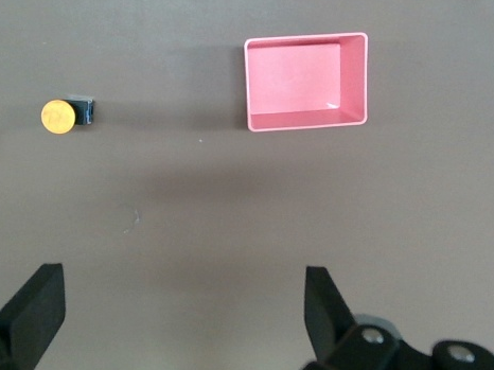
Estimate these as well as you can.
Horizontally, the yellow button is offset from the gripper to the left.
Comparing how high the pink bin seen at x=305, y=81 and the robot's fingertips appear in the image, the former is higher.
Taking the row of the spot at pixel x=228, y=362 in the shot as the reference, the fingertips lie above it.
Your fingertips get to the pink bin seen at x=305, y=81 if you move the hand 13.5 cm right, 7.7 cm up and 39.8 cm forward.
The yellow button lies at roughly 46.1 cm from the camera.
